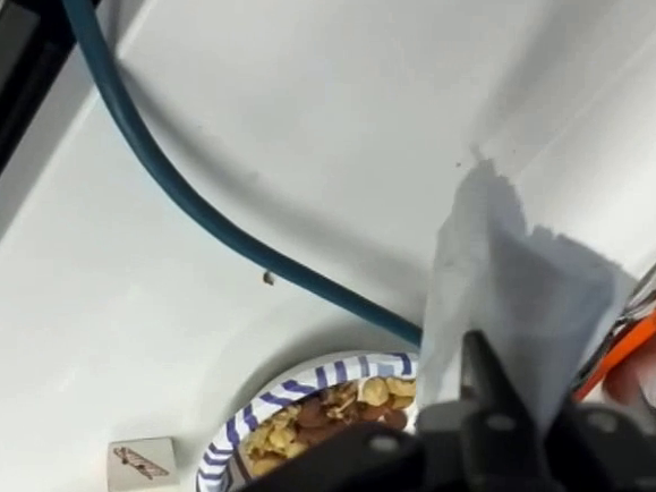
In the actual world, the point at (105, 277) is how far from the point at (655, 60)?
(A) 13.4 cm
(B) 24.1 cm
B
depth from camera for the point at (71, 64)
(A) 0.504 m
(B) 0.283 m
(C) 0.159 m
B
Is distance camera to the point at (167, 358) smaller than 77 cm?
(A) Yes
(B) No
A
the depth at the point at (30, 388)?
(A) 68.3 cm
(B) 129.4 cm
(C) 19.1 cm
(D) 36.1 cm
D
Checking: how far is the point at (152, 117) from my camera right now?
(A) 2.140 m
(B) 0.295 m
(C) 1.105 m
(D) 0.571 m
B
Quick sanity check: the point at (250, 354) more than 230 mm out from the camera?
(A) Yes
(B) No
A
